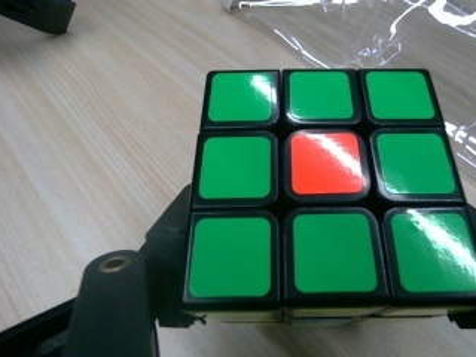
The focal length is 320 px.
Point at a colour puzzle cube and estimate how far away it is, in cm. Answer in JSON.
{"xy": [330, 229], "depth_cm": 5.8}
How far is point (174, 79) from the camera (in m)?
0.18
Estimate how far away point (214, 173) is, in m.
0.06
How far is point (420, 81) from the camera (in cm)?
7.0
